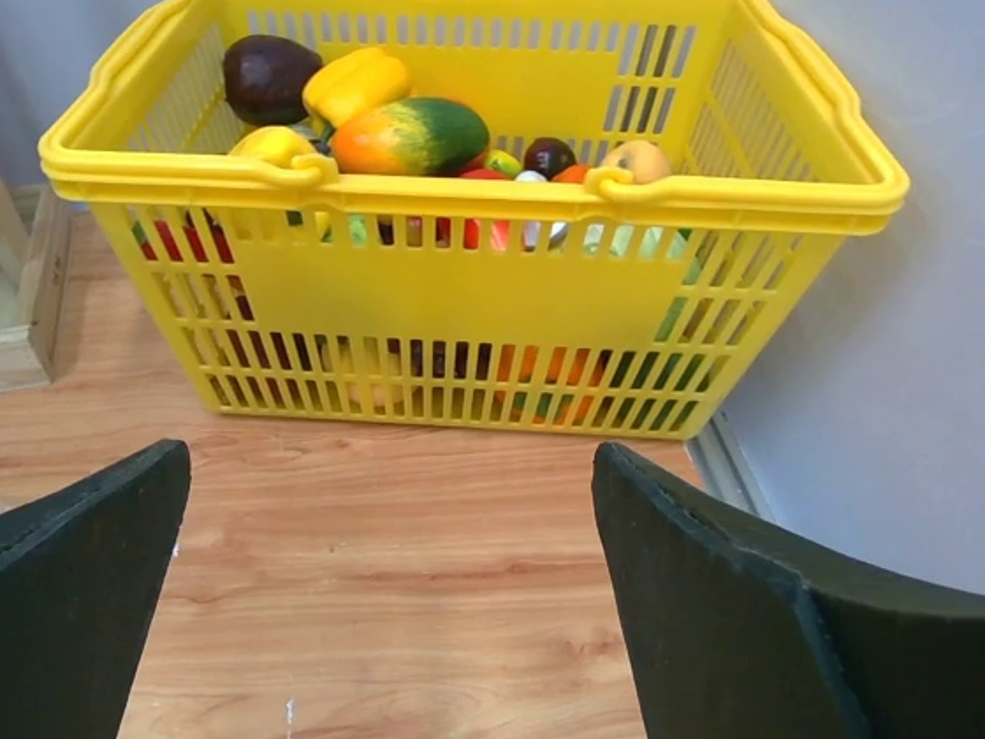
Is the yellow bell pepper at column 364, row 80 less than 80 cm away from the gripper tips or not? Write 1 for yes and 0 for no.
1
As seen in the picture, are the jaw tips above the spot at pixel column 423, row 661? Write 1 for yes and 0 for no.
1
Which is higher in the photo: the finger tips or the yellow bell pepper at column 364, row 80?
the yellow bell pepper at column 364, row 80
